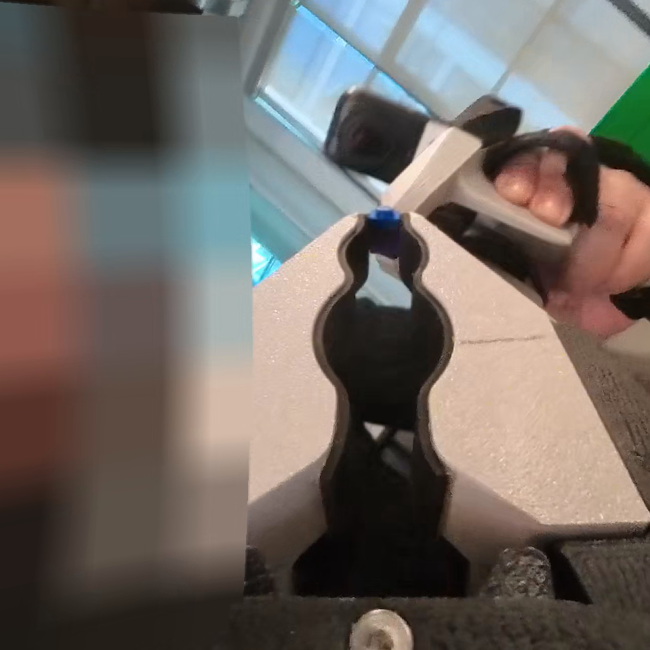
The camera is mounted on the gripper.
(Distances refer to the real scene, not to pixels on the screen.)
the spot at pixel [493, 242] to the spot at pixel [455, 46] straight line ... 2.984m
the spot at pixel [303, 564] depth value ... 0.305m
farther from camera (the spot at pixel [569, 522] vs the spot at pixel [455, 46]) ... The spot at pixel [455, 46]
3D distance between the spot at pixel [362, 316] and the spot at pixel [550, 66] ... 2.711m
